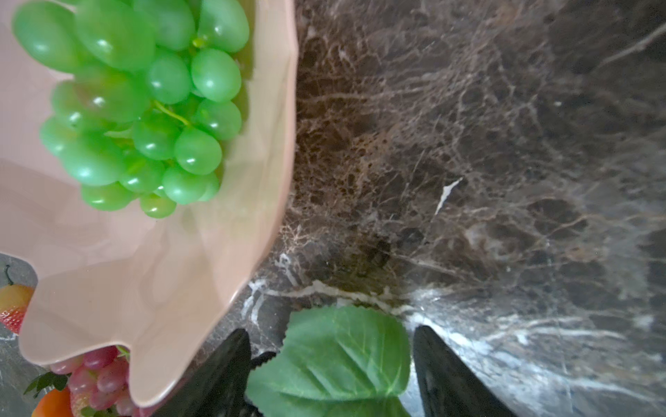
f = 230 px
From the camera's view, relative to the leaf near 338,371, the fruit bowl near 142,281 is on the left.
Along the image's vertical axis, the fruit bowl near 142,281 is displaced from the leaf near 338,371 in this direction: up.
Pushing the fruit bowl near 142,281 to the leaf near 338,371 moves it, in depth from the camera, closer
